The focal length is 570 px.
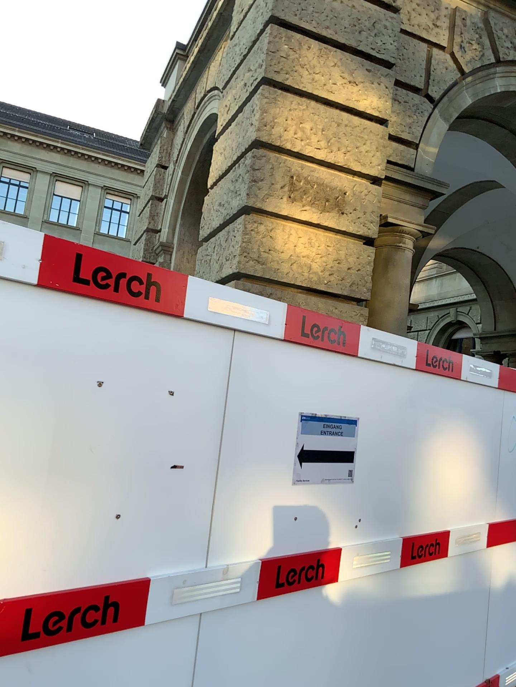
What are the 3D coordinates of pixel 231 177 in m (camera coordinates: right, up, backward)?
(-0.21, 1.29, -4.64)

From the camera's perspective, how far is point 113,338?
5.83ft

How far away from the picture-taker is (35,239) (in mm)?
1603

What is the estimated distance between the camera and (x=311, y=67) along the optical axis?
14.9 ft

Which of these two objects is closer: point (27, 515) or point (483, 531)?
point (27, 515)

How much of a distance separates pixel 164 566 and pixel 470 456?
2.22 metres

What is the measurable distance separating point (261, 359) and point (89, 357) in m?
0.72

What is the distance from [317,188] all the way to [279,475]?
9.19ft

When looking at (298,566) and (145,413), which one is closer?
(145,413)

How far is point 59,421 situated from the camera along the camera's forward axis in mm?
1647

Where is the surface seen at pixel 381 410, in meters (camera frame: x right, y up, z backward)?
(0.61, -0.36, -2.79)

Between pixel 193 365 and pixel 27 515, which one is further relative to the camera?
pixel 193 365

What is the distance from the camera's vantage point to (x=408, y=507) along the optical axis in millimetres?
2980

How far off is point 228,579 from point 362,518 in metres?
0.85

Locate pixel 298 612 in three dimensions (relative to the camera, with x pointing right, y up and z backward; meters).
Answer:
(0.17, -1.15, -2.38)

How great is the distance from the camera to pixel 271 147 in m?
4.37

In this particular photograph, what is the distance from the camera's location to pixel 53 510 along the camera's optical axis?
5.38 feet

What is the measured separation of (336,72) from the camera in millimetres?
4625

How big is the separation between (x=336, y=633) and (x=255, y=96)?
374cm

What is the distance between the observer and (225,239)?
446cm

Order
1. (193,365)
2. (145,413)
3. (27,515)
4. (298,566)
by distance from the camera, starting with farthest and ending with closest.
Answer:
1. (298,566)
2. (193,365)
3. (145,413)
4. (27,515)

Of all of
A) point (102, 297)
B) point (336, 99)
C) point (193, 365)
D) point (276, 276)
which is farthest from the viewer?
point (336, 99)

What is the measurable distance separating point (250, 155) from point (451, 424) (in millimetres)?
2476
